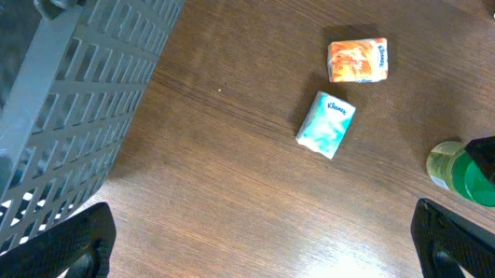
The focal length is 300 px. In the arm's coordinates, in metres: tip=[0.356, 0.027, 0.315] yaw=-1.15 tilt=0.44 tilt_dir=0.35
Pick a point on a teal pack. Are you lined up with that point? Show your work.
Teal pack: pixel (325, 124)
Spot straight below the gripper: (257, 132)
Error right in the picture ≈ 0.088 m
Error up in the picture ≈ 0.013 m
Picture right, in the arm's axes = (cos(yaw), sin(yaw)) = (cos(-1.15), sin(-1.15)) = (0.408, -0.913)
Picture up, in the arm's axes = (-sin(yaw), cos(yaw)) = (0.913, 0.408)
Move = error right × picture right + error up × picture up = 0.088 × (0.408, -0.913) + 0.013 × (0.913, 0.408) = (0.048, -0.075) m
Target = tip + move = (0.356, 0.027) + (0.048, -0.075) = (0.404, -0.048) m
Length of the move = √(0.048² + (-0.075)²) = 0.089 m
Lined up (within 0.02 m)? 0.089 ≥ 0.02, so no
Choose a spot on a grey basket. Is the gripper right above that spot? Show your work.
Grey basket: pixel (50, 143)
Spot straight below the gripper: (257, 132)
Error right in the picture ≈ -0.148 m
Error up in the picture ≈ 0.008 m, ignoring height (the point only appears below the landing spot because of the viewpoint)
Picture right, in the arm's axes = (cos(yaw), sin(yaw)) = (cos(-1.15), sin(-1.15)) = (0.408, -0.913)
Picture up, in the arm's axes = (-sin(yaw), cos(yaw)) = (0.913, 0.408)
Move = error right × picture right + error up × picture up = -0.148 × (0.408, -0.913) + 0.008 × (0.913, 0.408) = (-0.053, 0.138) m
Target = tip + move = (0.356, 0.027) + (-0.053, 0.138) = (0.303, 0.165) m
Length of the move = √((-0.053)² + 0.138²) = 0.148 m
Lined up (within 0.02 m)? 0.148 ≥ 0.02, so no
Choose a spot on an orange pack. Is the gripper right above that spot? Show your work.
Orange pack: pixel (359, 57)
Spot straight below the gripper: (257, 132)
Error right in the picture ≈ 0.132 m
Error up in the picture ≈ 0.101 m
Picture right, in the arm's axes = (cos(yaw), sin(yaw)) = (cos(-1.15), sin(-1.15)) = (0.408, -0.913)
Picture up, in the arm's axes = (-sin(yaw), cos(yaw)) = (0.913, 0.408)
Move = error right × picture right + error up × picture up = 0.132 × (0.408, -0.913) + 0.101 × (0.913, 0.408) = (0.146, -0.079) m
Target = tip + move = (0.356, 0.027) + (0.146, -0.079) = (0.502, -0.052) m
Length of the move = √(0.146² + (-0.079)²) = 0.166 m
Lined up (within 0.02 m)? 0.166 ≥ 0.02, so no
